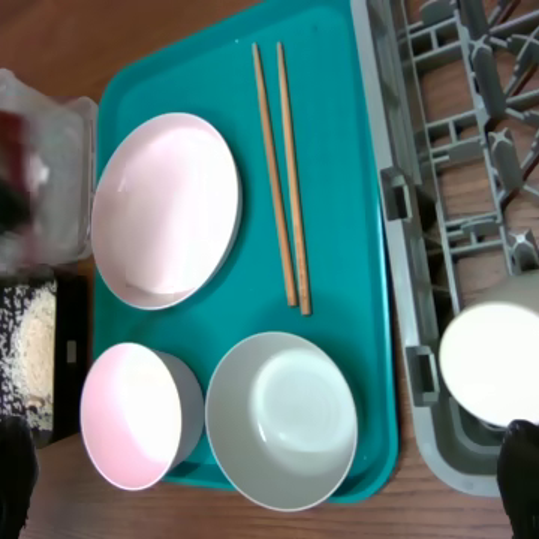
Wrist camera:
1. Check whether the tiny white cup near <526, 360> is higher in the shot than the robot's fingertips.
Yes.
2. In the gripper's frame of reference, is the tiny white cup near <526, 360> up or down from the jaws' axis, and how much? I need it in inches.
In gripper coordinates, the vertical correction needed to align with the tiny white cup near <526, 360> is 2.0 inches down.
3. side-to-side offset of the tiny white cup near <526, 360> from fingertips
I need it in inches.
4.4 inches to the right to line up with the tiny white cup near <526, 360>.
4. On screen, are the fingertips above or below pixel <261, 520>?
The fingertips appear above pixel <261, 520> in the picture.
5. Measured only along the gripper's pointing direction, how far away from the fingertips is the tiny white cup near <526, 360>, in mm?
Approx. 101 millimetres.
